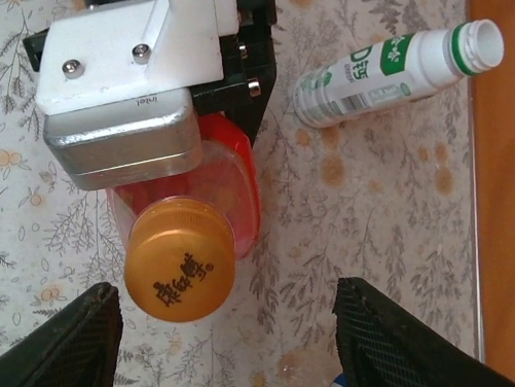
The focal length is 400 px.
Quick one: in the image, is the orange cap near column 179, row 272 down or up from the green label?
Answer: down
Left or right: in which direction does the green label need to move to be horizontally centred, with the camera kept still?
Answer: left
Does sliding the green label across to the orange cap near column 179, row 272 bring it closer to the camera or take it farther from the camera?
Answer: closer
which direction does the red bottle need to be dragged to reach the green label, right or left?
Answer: right
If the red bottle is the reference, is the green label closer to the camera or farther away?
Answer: farther
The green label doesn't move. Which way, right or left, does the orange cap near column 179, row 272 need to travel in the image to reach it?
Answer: right
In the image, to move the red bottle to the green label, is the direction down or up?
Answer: up
